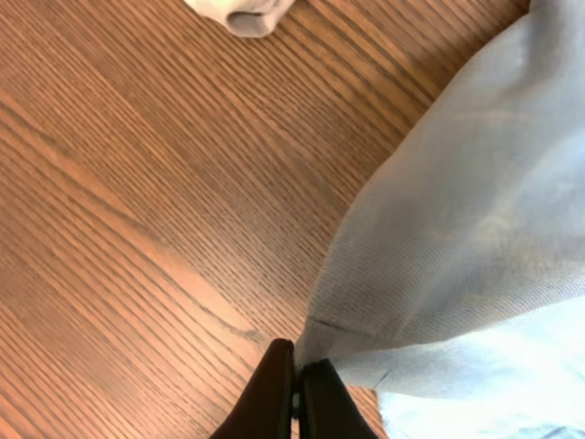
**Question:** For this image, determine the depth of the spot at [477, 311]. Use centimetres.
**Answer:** 17.3 centimetres

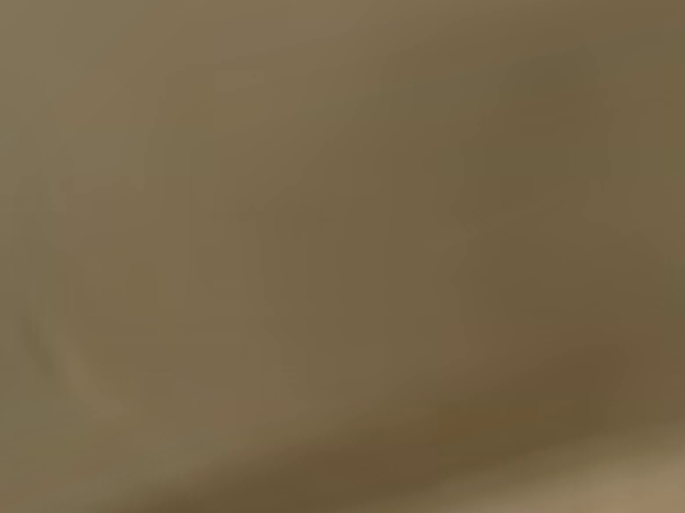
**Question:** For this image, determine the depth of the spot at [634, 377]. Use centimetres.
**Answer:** 38.8 centimetres

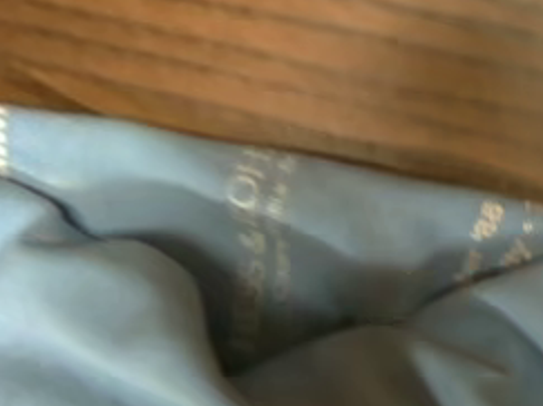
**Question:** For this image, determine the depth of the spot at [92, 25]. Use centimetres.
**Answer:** 17.4 centimetres

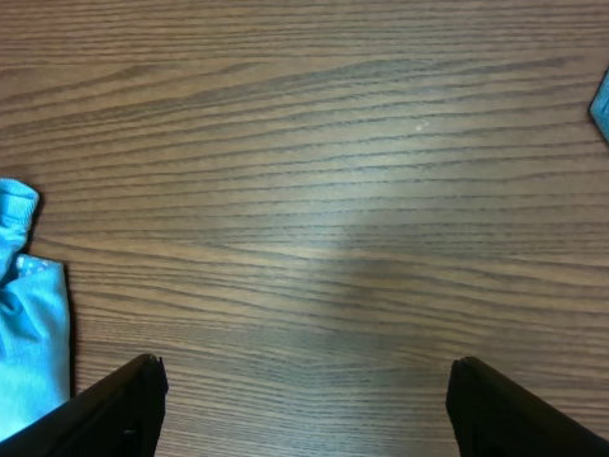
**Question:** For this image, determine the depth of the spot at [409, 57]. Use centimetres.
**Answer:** 25.3 centimetres

